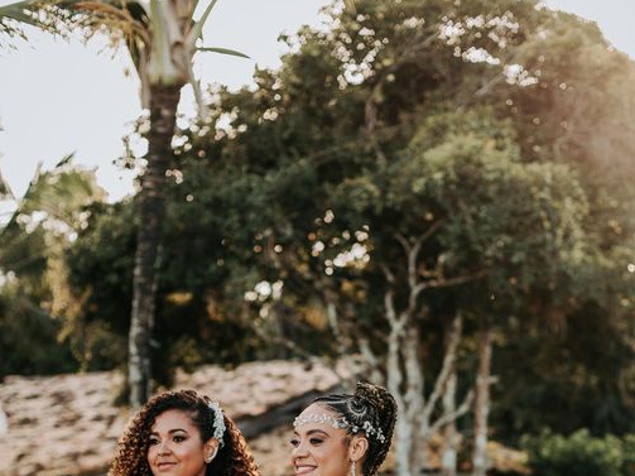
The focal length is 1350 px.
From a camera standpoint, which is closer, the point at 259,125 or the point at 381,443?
the point at 381,443

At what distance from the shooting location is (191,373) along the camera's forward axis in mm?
23286

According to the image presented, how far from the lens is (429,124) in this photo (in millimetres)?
20124

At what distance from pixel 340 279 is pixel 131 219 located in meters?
3.53

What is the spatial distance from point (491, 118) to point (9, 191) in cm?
982

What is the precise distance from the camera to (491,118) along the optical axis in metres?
20.3

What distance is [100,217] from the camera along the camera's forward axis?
2162cm

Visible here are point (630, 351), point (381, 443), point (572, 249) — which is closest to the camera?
point (381, 443)

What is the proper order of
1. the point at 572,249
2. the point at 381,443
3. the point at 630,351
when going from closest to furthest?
the point at 381,443 < the point at 572,249 < the point at 630,351

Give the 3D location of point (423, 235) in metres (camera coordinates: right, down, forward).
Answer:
(1.62, -0.04, 20.60)

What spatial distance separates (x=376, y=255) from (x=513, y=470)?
841cm

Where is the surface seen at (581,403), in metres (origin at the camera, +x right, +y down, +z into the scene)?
(6.80, 4.26, 34.75)

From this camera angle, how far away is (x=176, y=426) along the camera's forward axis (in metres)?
5.21

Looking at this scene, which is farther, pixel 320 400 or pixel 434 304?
pixel 434 304

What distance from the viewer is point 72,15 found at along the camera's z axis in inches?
570

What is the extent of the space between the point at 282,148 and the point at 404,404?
462 cm

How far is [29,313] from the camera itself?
2814 centimetres

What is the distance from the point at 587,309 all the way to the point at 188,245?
22.1 ft

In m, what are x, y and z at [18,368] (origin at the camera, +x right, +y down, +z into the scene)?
(-9.26, 4.02, 42.07)

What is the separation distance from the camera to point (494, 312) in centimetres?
2150

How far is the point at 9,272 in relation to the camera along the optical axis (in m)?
26.4

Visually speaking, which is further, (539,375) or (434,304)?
(539,375)

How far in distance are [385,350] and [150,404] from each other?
18784 mm
